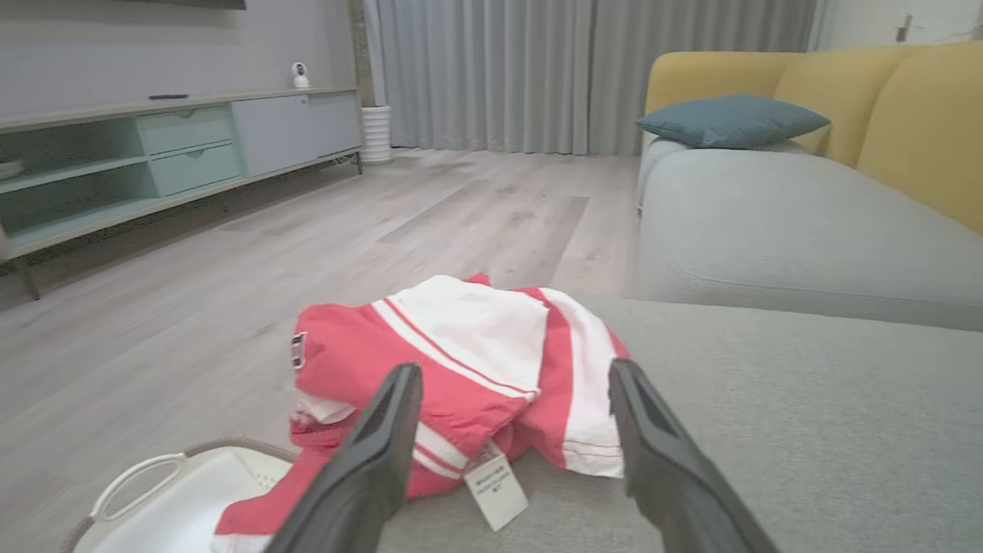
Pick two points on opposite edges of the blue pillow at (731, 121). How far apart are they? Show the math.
Physical span ≈ 65.2 cm
Edges: (638, 121), (829, 121)
Span in the image = 829 − 638 = 191 px
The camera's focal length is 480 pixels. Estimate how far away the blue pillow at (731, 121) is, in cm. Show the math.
Depth = focal length × physical span ÷ span in the image = 480 × 65.2 ÷ 191 = 163.9 cm
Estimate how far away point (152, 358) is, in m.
1.121
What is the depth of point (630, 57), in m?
3.341
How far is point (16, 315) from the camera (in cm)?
133.0
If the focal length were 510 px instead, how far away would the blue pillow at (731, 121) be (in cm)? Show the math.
Depth = focal length × physical span ÷ span in the image = 510 × 65.2 ÷ 191 = 174.1 cm
